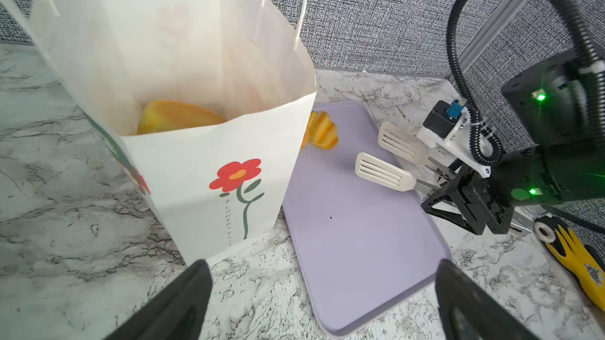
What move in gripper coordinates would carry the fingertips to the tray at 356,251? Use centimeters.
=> right by 6.0; down by 22.8; forward by 19.2
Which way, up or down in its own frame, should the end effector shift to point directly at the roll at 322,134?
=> down
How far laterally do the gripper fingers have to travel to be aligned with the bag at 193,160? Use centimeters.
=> left by 7.2
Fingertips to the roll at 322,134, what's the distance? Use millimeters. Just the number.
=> 356
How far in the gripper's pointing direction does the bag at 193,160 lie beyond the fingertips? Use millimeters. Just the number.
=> 53
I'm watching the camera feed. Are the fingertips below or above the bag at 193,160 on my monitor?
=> below
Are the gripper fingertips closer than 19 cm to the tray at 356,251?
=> no
